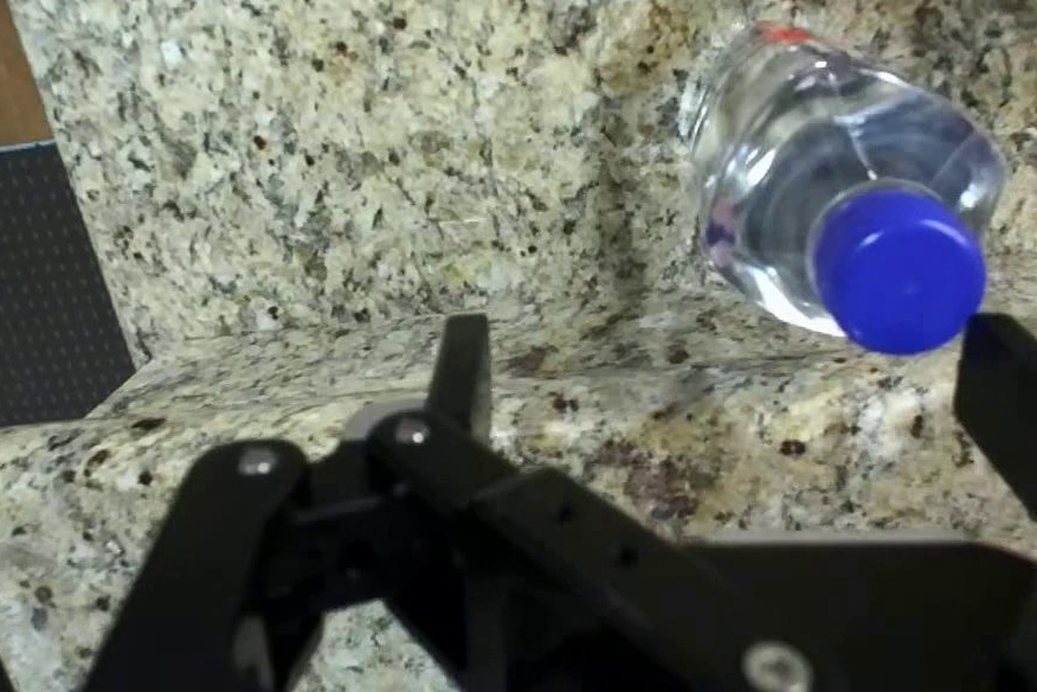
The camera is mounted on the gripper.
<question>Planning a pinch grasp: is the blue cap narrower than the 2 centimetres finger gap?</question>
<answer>No.</answer>
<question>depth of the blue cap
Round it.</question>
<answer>16 centimetres.</answer>
